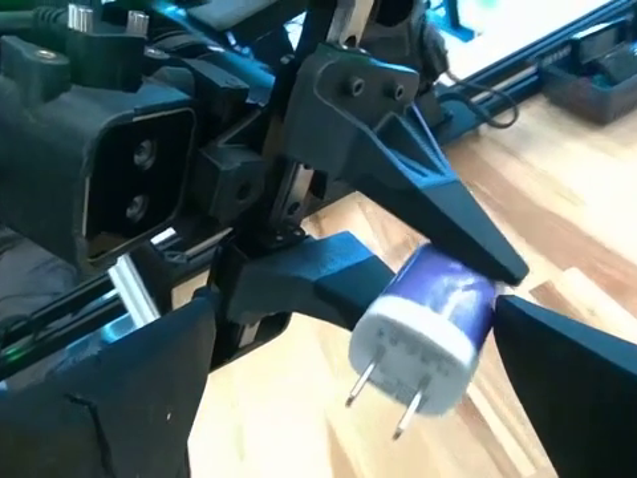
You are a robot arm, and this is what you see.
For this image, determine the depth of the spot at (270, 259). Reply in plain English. It's roughly 15.3 centimetres from the lens.
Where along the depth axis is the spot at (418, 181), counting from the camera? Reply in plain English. Maybe 12.3 centimetres.
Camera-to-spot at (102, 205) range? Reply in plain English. 11.1 centimetres or so.
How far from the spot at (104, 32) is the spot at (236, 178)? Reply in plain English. About 5.1 centimetres.
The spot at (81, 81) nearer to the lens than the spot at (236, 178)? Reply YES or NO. YES.
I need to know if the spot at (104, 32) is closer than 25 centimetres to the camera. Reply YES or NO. YES.
